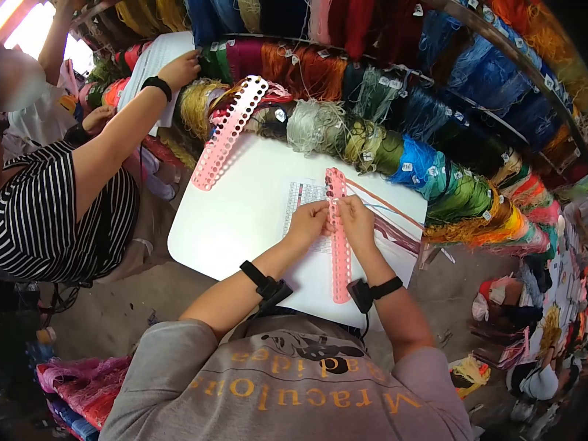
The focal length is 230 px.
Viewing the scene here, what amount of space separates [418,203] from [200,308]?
54.2cm

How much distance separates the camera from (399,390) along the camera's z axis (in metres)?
0.21

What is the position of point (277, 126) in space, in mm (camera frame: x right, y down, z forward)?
(-33, -205, 464)

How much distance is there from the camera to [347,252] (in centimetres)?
49.5

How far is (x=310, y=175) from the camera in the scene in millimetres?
522

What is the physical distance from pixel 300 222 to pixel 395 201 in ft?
0.88

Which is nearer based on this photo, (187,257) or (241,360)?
(241,360)

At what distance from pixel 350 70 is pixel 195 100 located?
37.8 centimetres

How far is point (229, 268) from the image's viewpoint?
48.8cm

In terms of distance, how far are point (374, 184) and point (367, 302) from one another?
0.916 ft

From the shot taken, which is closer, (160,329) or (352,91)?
(160,329)

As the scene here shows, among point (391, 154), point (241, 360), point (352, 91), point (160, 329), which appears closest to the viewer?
point (241, 360)

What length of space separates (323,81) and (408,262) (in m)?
0.49

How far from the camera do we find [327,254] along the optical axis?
19.34 inches

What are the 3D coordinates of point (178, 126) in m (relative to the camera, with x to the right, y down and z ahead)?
(-0.308, -0.259, 0.518)

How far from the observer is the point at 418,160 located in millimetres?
427

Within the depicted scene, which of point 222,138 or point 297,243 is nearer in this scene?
point 297,243

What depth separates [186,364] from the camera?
21.6cm

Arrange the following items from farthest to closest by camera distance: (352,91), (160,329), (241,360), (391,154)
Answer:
(352,91), (391,154), (160,329), (241,360)

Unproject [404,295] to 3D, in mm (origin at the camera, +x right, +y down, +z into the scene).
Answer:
(218, 143, 388)

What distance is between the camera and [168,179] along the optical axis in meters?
1.35

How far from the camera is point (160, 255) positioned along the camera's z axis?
63.6 cm

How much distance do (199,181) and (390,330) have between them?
1.732 ft
